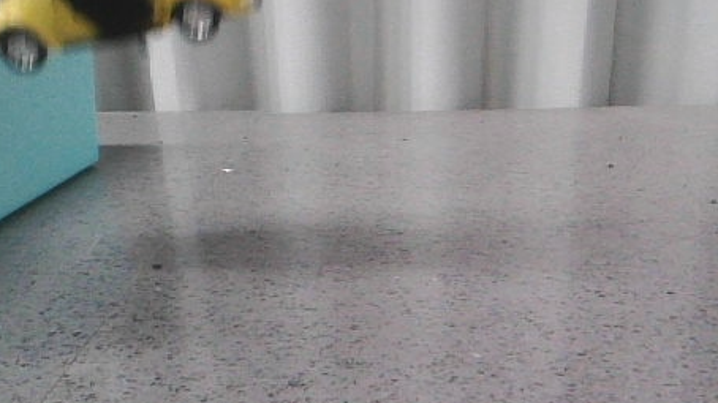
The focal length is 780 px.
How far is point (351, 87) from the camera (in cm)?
76.7
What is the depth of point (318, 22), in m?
0.702
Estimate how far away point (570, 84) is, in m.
0.710
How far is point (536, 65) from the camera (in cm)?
72.6
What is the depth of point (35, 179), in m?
0.464
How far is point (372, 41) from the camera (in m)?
0.777
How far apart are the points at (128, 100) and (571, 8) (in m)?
0.455
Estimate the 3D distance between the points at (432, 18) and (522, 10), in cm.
10.0
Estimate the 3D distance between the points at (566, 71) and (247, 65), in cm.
32.0
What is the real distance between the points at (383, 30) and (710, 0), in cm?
30.4
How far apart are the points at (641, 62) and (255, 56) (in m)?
0.384
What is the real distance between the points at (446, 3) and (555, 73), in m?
0.117
